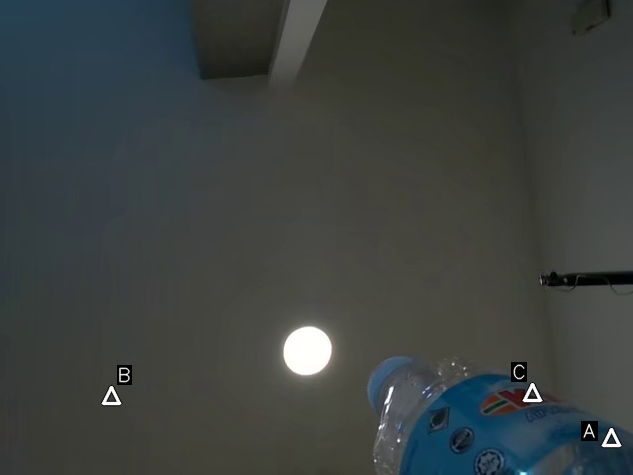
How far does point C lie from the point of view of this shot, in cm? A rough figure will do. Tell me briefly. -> 9 cm or so.
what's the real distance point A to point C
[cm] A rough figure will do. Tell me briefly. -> They're about 2 cm apart.
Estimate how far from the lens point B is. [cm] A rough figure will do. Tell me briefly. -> 76 cm.
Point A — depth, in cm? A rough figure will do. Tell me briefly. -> 9 cm, roughly.
